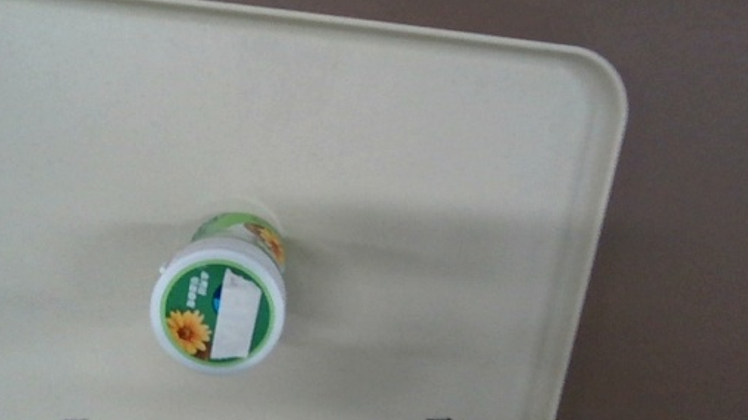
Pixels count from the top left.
The gum measures 5 cm across.
